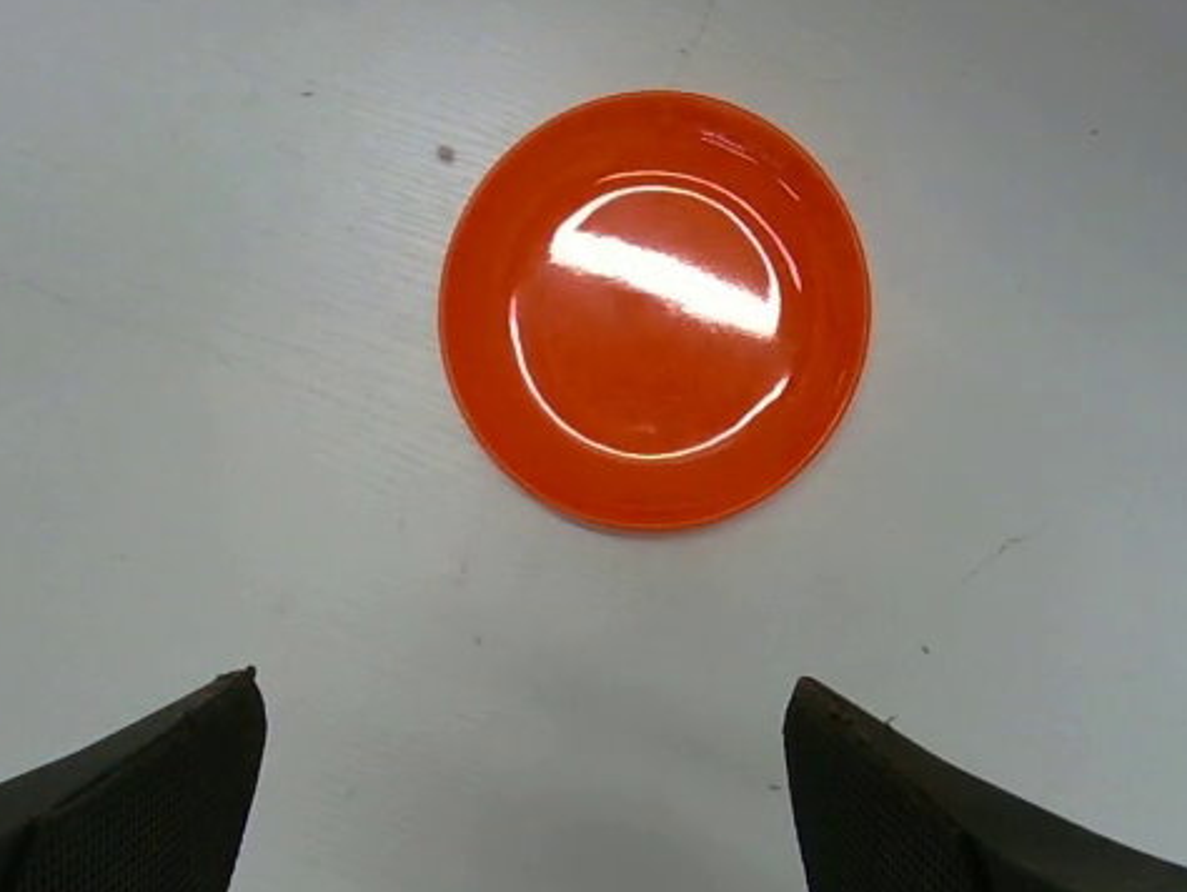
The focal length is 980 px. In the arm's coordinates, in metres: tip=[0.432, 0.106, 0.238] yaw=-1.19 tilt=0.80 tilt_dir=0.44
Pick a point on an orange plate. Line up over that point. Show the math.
Orange plate: at (657, 296)
Spot straight below the gripper: (581, 578)
Offset right in the picture ≈ 0.026 m
Offset up in the picture ≈ 0.104 m
Picture right, in the arm's axes = (cos(yaw), sin(yaw)) = (cos(-1.19), sin(-1.19)) = (0.372, -0.928)
Picture up, in the arm's axes = (-sin(yaw), cos(yaw)) = (0.928, 0.372)
Move = offset right · picture right + offset up · picture up = 0.026 · (0.372, -0.928) + 0.104 · (0.928, 0.372) = (0.106, 0.015) m
Target = tip + move = (0.432, 0.106) + (0.106, 0.015) = (0.538, 0.121) m
Length of the move = √(0.106² + 0.015²) = 0.107 m
Already lined up (within 0.02 m)? 0.107 ≥ 0.02, so no
